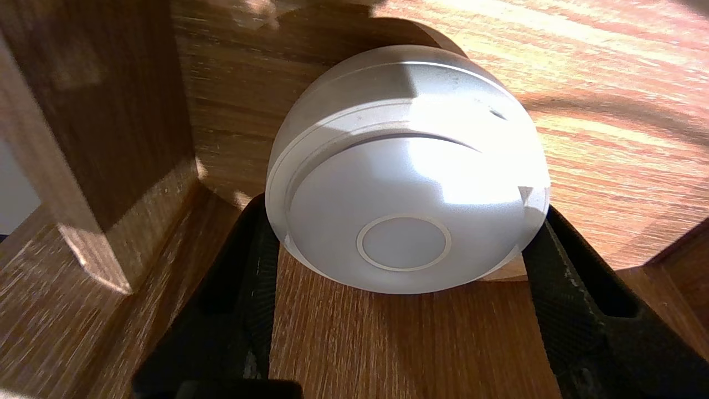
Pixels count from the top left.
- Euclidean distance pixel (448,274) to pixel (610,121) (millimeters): 98
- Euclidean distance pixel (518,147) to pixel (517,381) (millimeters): 149
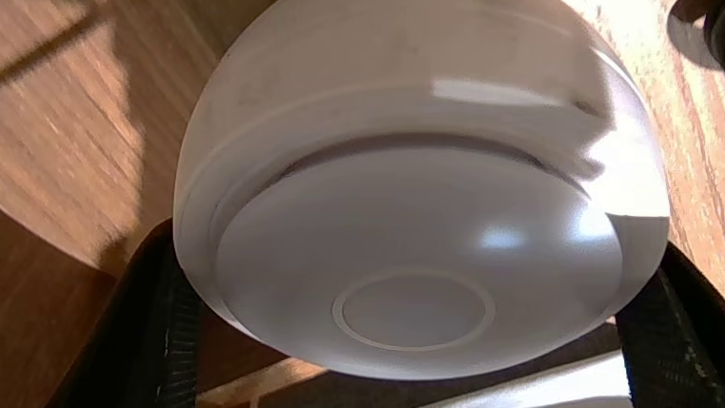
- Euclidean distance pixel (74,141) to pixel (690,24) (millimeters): 228
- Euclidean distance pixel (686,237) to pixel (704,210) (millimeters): 10
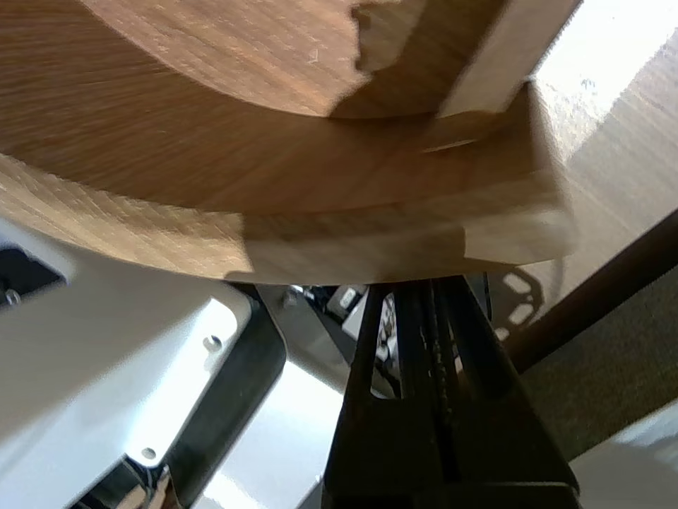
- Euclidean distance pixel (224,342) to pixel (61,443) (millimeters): 92
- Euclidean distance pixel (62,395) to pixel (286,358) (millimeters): 104
